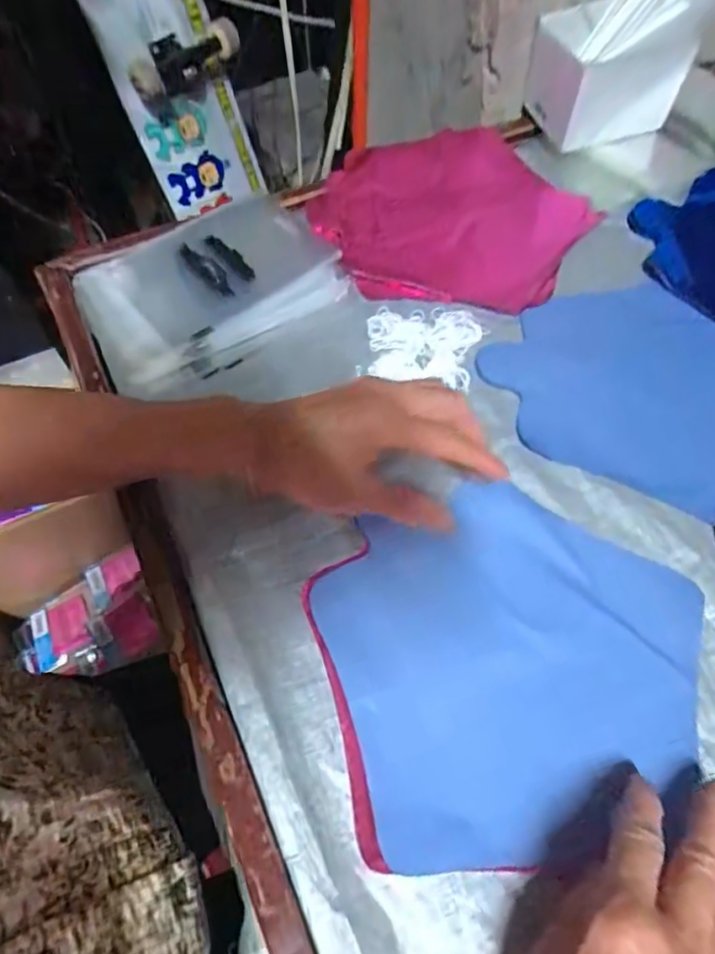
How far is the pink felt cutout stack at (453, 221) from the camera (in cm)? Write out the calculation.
Opposite edges: (305, 215), (601, 215)
True size: about 28.2 cm
Apparent size = 601 - 305 = 296 px
Focal length: about 590 px
Distance from the camera = focal length * true size / apparent size = 590 * 28.2 / 296 = 56.2 cm
